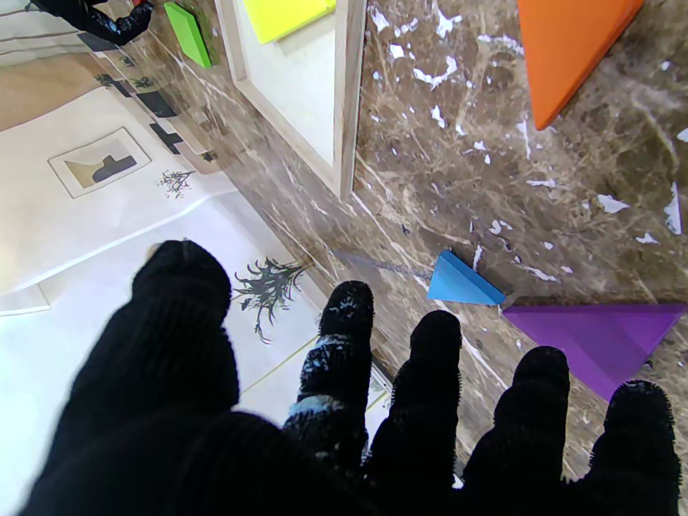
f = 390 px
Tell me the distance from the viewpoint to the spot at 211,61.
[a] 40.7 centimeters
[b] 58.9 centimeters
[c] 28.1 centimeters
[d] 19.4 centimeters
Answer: a
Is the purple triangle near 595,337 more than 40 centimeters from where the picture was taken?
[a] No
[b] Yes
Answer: a
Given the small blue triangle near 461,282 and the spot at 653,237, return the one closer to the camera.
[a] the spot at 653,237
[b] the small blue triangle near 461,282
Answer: a
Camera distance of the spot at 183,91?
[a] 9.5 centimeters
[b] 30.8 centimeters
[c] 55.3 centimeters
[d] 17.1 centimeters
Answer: c
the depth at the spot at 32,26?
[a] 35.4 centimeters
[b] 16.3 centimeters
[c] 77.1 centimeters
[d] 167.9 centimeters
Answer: c
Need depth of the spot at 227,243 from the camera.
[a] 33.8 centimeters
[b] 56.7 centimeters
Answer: b
